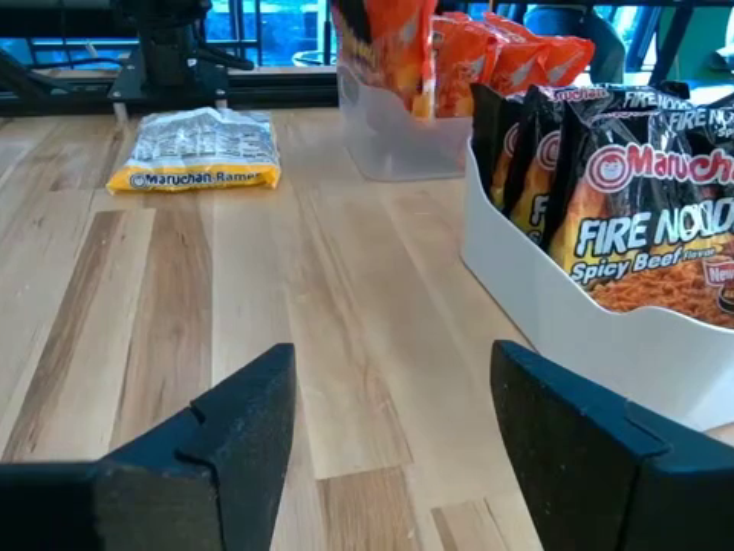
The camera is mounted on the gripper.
lateral correction for the yellow Maruchan packet at (205,147): 13.3 cm to the left
remaining stroke from the gripper tips to the yellow Maruchan packet at (205,147): 32.6 cm
wrist image vertical delta from the tool axis to the yellow Maruchan packet at (205,147): 1.1 cm up
